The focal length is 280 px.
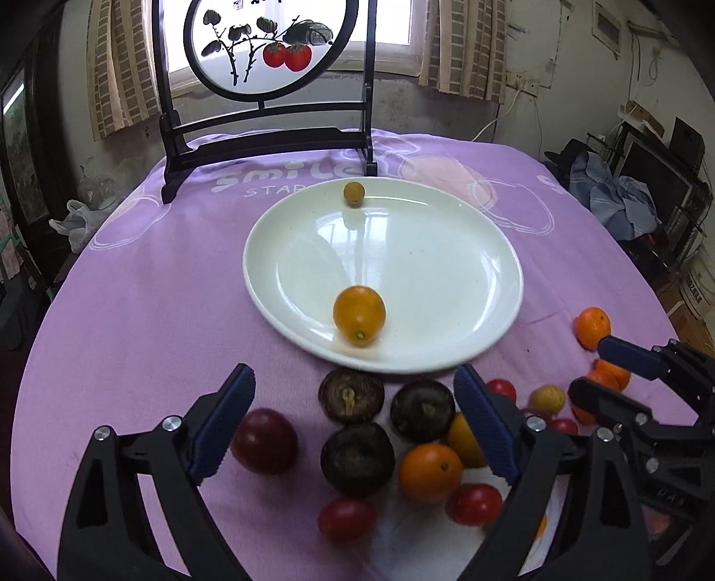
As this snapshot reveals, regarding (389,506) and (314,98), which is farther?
(314,98)

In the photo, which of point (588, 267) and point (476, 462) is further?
point (588, 267)

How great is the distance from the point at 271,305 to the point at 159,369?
0.11 metres

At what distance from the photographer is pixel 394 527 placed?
120 mm

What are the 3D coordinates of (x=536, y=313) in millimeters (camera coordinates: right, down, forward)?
(183, 19, 230)

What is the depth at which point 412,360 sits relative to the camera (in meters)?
0.17

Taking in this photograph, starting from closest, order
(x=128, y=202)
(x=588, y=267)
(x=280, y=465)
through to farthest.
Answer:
(x=280, y=465) < (x=588, y=267) < (x=128, y=202)

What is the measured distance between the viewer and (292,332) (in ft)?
0.56

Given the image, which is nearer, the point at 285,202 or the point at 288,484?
the point at 288,484

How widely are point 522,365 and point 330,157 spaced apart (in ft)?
1.36

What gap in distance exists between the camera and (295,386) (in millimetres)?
181

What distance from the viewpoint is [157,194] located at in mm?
367

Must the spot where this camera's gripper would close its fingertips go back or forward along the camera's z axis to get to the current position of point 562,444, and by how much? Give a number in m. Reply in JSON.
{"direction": "back", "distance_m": 0.075}

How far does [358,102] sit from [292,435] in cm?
43.7

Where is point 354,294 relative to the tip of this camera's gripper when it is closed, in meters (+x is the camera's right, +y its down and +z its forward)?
(0.001, -0.035, 0.052)

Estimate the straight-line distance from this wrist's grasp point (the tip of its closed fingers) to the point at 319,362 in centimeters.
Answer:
7.0

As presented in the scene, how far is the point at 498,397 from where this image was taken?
0.273ft

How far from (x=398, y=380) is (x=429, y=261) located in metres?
0.13

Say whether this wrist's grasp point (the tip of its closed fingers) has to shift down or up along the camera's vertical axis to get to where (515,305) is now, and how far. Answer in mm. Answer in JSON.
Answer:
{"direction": "up", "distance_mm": 26}

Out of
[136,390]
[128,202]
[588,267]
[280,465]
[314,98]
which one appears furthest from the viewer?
[314,98]

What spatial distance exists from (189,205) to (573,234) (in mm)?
578

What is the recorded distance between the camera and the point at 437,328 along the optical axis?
0.21m

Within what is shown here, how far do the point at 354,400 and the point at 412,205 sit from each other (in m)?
0.24

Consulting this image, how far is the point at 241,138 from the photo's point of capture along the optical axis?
380 mm

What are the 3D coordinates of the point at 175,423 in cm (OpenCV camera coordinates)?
(-5.6, 4.0, 6.6)

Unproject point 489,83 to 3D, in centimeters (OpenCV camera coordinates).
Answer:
(47.0, -72.9, 65.3)

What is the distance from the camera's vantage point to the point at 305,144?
400 millimetres
